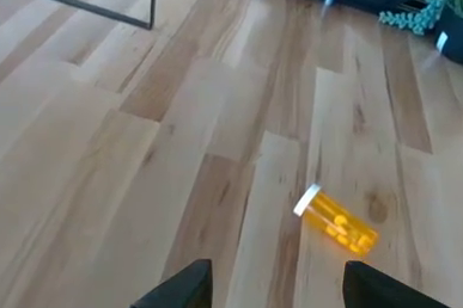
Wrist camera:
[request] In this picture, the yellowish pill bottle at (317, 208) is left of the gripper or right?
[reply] right
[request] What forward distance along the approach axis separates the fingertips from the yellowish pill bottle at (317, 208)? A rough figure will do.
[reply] 7 in
